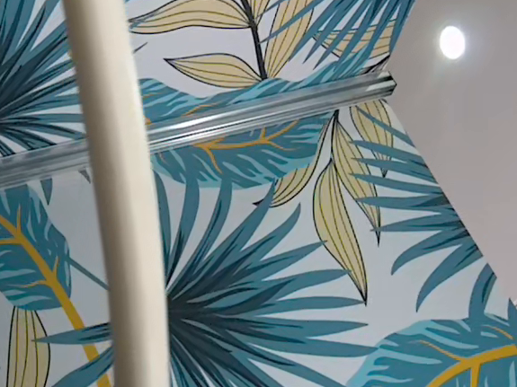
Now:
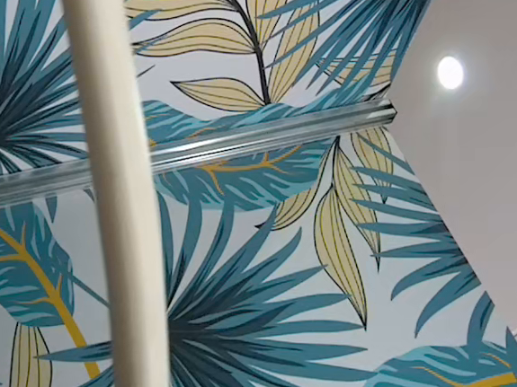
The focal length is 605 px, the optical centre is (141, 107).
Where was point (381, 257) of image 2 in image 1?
[381, 231]
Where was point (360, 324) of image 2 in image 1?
[360, 299]
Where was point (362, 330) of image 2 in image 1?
[363, 306]
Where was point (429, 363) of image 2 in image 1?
[430, 337]
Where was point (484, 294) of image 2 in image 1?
[485, 267]
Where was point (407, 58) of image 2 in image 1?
[407, 28]
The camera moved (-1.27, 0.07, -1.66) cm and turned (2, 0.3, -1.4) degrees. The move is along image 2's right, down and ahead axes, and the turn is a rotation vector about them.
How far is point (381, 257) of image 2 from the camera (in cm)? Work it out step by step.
Same point in image 1: (381, 231)
Lens distortion: small, but non-square pixels can throw off triangulation
Estimated depth ~ 89.8 cm
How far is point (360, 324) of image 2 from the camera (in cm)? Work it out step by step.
Same point in image 1: (360, 299)
Lens distortion: small, but non-square pixels can throw off triangulation
Estimated depth ~ 84.0 cm
